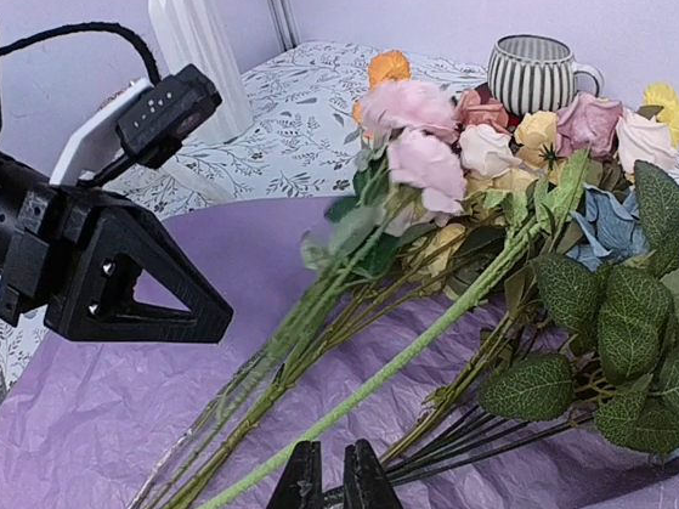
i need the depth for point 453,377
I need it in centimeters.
around 23.8 cm
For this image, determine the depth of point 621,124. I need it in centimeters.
around 19.9 cm
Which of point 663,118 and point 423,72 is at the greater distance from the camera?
point 423,72
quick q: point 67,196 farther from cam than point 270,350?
no
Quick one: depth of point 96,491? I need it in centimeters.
around 21.7 cm
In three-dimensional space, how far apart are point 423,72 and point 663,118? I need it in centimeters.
around 34.8 cm
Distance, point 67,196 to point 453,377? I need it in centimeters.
around 22.9 cm
